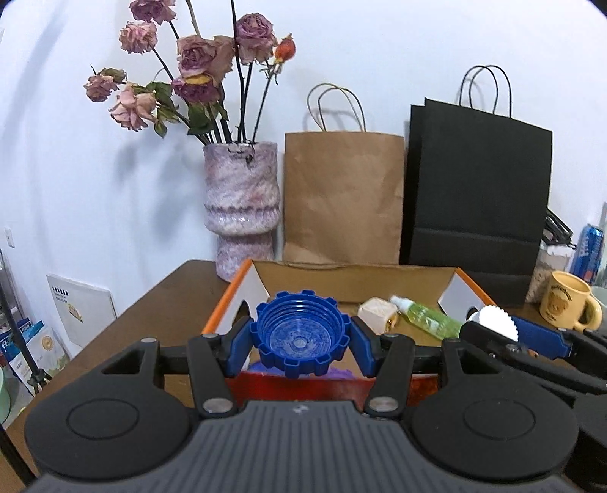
Looking at the picture, what's the actual width of the blue ridged cap seen at [300, 331]?
(a) 0.9 in
(b) 0.4 in
(c) 2.0 in
=> (c)
Distance of the blue ridged cap seen at [300, 331] from the lens?
(a) 5.9 in
(b) 3.8 in
(c) 9.1 in
=> (a)
Work out how far the mottled pink vase seen at [243, 194] is from the blue ridged cap seen at [300, 331].
(a) 5.8 in
(b) 2.7 in
(c) 12.3 in
=> (c)
